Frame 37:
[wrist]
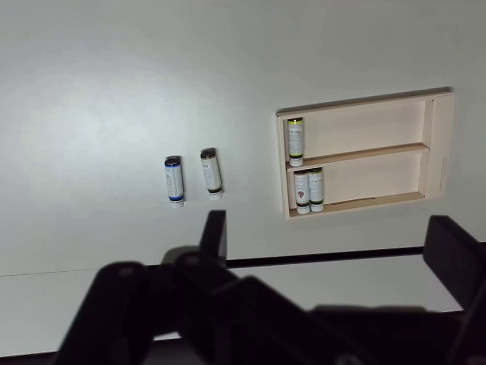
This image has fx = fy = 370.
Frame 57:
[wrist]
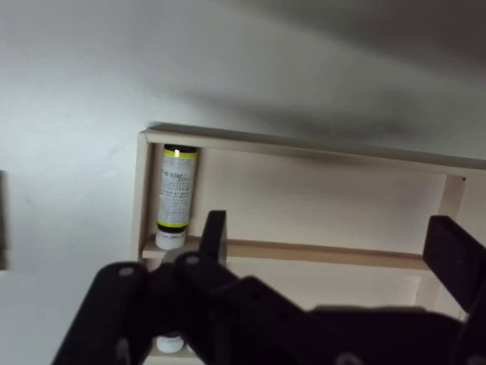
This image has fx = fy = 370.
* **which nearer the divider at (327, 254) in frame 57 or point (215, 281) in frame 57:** Point (215, 281) in frame 57
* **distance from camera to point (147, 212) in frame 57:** 0.293 m
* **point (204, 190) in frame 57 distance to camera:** 0.294 m
